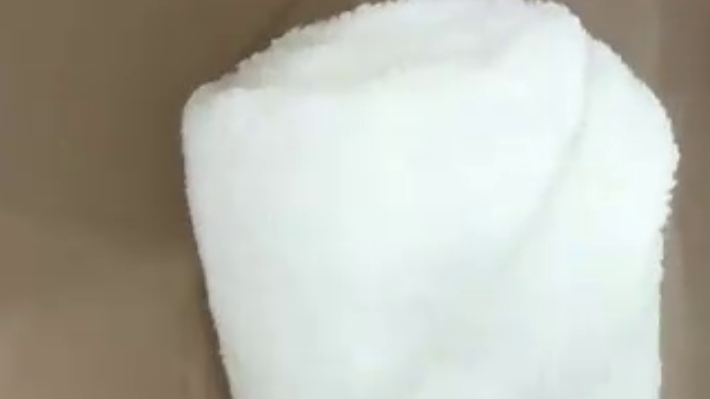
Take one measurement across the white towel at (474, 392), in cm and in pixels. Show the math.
Actual span ≈ 7.2 cm
Edges: (231, 396), (659, 389)
Span in the image = √((659 − 231)² + (396 − 389)²) = 428 px
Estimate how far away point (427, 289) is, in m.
0.112
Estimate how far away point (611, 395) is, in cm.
12.5
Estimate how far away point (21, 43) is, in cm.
13.1
